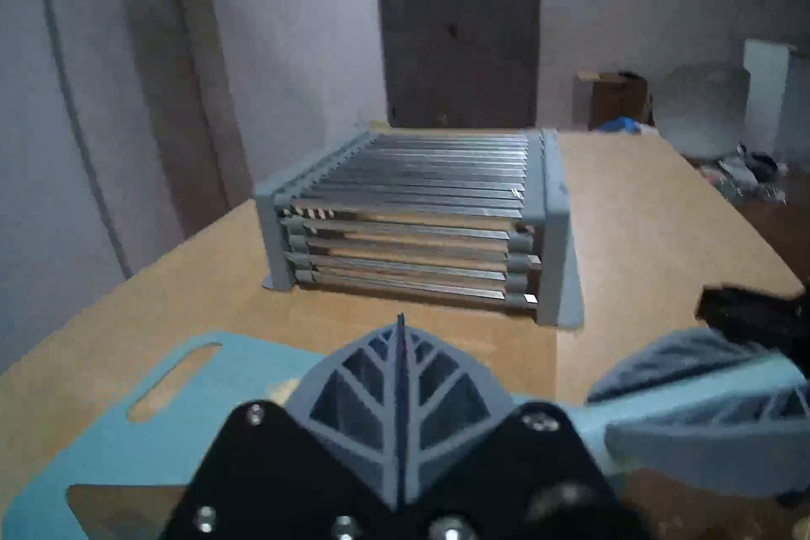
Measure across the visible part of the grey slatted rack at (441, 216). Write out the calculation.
Physical size ≈ 22.5 cm
Edges: (262, 230), (569, 227)
Size in the image = sqrt((569 - 262)^2 + (230 - 227)^2) = 307 px
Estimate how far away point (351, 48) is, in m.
3.472
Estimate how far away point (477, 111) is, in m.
4.089
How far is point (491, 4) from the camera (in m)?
3.651
